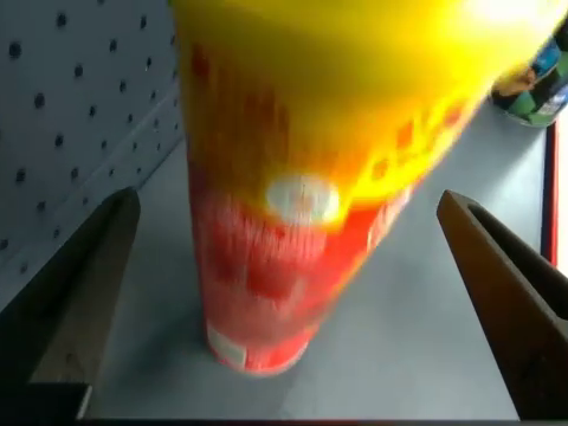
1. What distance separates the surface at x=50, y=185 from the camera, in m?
Relative to the camera, the surface at x=50, y=185 sits at a depth of 0.200 m.
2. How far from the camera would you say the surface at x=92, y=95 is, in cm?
From the lens, the surface at x=92, y=95 is about 20.8 cm away.
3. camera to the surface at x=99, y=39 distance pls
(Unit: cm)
Relative to the camera, the surface at x=99, y=39 sits at a depth of 19.9 cm.
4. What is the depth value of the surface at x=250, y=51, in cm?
The range from the camera to the surface at x=250, y=51 is 6.0 cm.
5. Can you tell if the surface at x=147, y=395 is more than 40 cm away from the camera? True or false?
false
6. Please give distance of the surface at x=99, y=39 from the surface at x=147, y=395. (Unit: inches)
Taking depth into account, the surface at x=99, y=39 and the surface at x=147, y=395 are 7.6 in apart.
